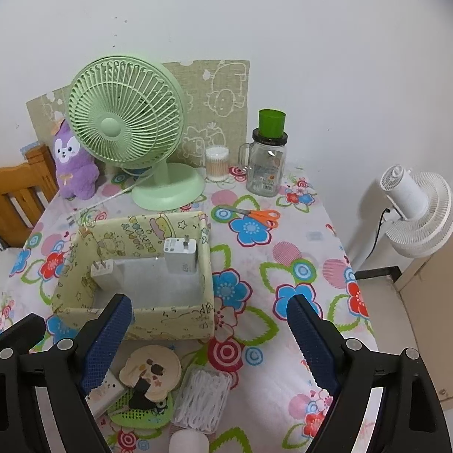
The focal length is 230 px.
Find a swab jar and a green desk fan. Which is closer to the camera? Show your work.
Swab jar: pixel (217, 164), depth ≈ 50.5 cm
Green desk fan: pixel (122, 131), depth ≈ 30.4 cm
Depths: 30.4 < 50.5
Answer: green desk fan
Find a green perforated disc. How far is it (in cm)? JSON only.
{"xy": [140, 412], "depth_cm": 21.4}
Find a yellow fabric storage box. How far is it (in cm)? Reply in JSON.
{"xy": [170, 320], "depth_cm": 22.7}
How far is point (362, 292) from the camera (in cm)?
107.6
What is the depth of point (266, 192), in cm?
48.1
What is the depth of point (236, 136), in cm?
53.9
